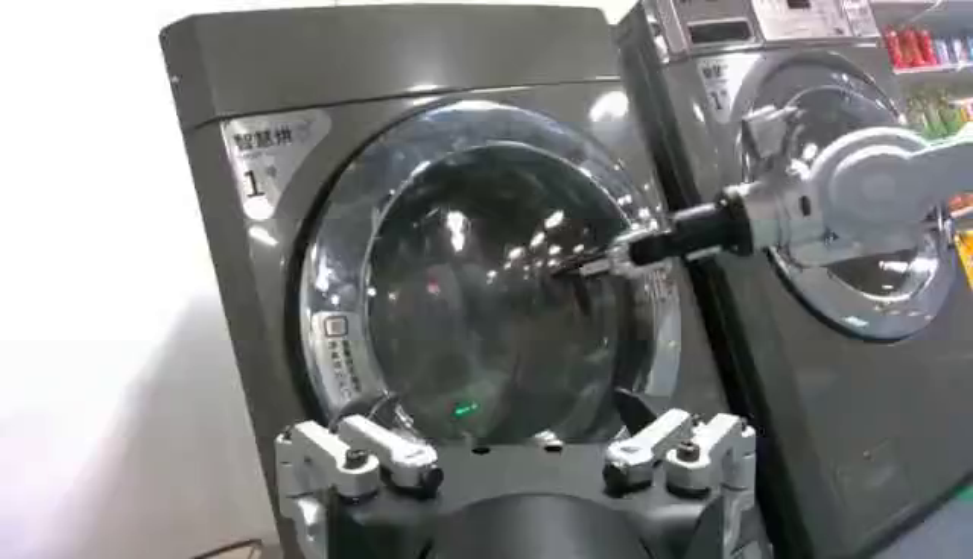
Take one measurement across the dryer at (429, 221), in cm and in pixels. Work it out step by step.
Actual size: about 65.8 cm
Edges: (217, 272), (650, 168)
Size in the image = sqrt((650 - 217)^2 + (272 - 168)^2) = 445 px
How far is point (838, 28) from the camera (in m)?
1.042
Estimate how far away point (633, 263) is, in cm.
47.7
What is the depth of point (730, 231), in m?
0.464
